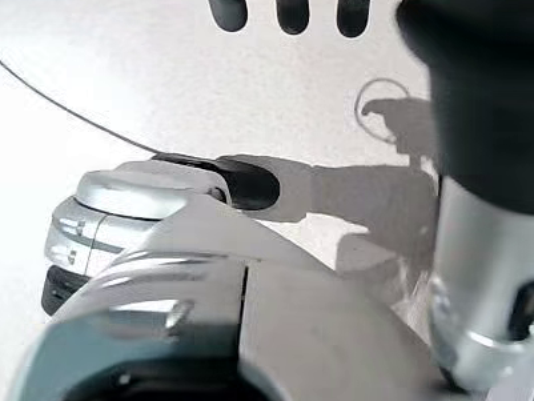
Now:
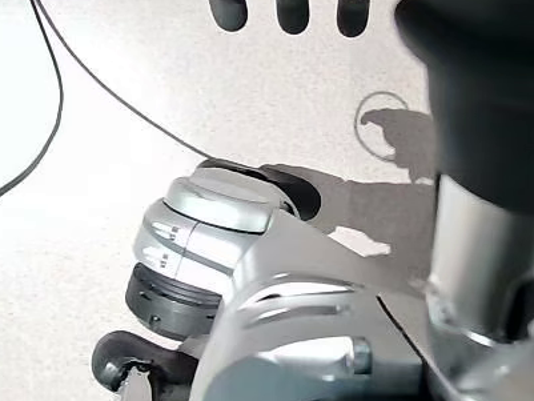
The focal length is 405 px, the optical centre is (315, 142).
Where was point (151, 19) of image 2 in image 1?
[78, 18]
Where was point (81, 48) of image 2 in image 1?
[7, 55]
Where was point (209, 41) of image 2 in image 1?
[142, 36]
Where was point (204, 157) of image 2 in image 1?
[152, 153]
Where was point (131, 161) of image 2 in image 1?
[71, 166]
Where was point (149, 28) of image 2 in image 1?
[77, 28]
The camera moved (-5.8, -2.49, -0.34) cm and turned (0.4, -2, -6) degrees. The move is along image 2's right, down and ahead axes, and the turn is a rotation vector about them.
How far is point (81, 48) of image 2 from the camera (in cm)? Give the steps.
Match in image 1: (7, 55)
Lens distortion: too large to triangulate
Depth ≈ 60.4 cm
